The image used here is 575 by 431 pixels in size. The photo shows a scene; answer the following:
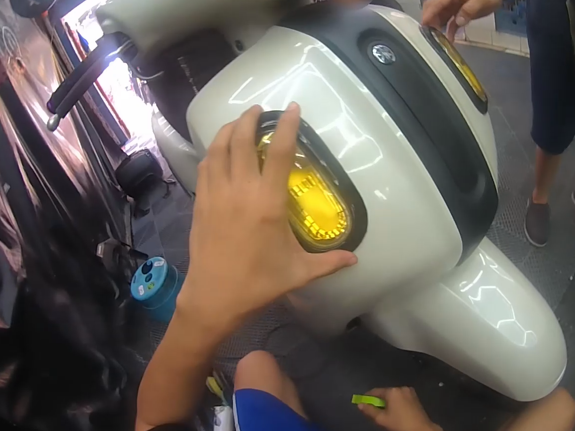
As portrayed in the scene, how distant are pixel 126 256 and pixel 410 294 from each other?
153.7cm

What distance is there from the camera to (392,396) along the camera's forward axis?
0.424m

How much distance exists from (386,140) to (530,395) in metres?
0.458

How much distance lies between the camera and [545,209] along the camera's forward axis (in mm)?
865

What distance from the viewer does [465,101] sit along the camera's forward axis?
1.021 feet

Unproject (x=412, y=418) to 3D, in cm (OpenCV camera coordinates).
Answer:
(18.7, 33.3, 38.3)

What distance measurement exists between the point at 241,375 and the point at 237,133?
0.586 m

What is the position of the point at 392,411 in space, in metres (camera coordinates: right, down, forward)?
(0.158, 0.326, 0.403)

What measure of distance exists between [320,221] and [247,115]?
0.112 m

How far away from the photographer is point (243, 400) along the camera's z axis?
1.841 feet

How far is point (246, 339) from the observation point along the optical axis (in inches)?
42.28

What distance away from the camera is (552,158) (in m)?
0.694

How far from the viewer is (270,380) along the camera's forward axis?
60.6 centimetres

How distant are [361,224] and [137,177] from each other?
85.94 inches

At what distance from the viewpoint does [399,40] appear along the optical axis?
0.891 feet

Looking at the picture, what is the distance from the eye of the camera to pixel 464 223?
0.943 feet

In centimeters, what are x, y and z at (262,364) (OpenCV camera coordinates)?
(-6.4, 33.8, 63.4)
